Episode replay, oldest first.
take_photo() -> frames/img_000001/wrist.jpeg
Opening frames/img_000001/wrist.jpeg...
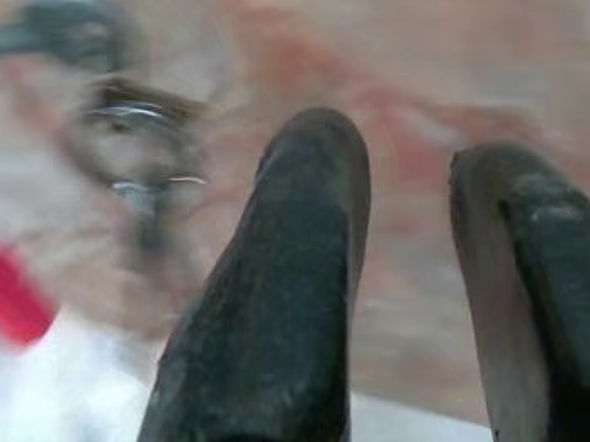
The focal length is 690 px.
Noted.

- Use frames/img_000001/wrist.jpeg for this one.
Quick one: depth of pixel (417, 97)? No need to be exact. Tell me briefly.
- About 26 centimeters from the camera.
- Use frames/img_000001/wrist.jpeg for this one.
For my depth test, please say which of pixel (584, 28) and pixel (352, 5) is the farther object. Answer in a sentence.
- My answer is pixel (352, 5).
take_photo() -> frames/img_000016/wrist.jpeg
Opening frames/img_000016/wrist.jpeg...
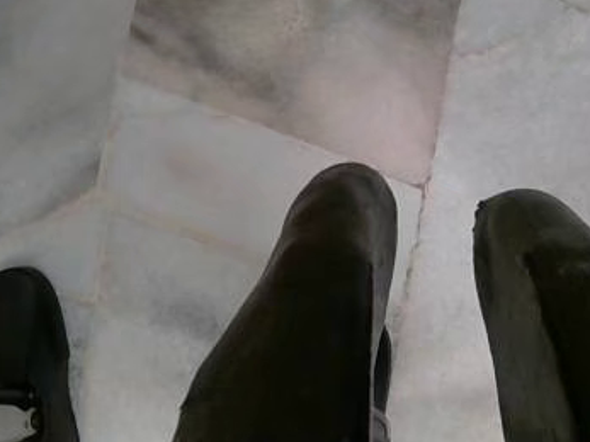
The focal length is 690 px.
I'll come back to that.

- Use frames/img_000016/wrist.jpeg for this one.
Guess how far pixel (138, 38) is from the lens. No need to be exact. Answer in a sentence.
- Its depth is about 68 centimeters.
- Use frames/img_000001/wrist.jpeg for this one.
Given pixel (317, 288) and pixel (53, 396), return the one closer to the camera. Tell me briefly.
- Going with pixel (317, 288).
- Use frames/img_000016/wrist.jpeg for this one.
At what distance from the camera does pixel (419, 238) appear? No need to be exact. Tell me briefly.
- Close to 64 centimeters.
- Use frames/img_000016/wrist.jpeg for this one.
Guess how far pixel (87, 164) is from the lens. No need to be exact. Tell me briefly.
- Roughly 68 centimeters.
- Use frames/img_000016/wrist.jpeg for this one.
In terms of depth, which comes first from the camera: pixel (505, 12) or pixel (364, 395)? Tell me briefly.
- Going with pixel (364, 395).
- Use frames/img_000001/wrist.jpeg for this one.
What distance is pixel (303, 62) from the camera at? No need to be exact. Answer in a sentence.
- It's roughly 27 centimeters from the lens.
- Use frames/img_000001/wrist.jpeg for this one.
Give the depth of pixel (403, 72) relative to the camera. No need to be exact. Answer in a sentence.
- It's roughly 26 centimeters from the lens.
